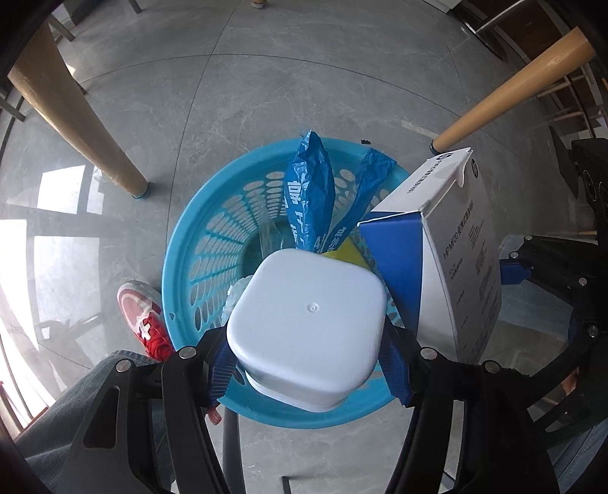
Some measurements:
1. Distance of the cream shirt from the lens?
I don't see a cream shirt.
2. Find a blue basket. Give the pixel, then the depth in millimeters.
(198, 243), 171 mm
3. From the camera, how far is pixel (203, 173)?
Approximately 372 mm.
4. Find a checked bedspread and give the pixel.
There isn't a checked bedspread in this view.
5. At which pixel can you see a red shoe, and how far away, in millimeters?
(143, 315), 293 mm
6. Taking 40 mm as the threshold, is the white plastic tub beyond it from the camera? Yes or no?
Yes
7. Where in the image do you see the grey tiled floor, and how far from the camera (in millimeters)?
(228, 95), 388 mm
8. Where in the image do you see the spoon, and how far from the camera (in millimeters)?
I can't tell, because I don't see any spoon.
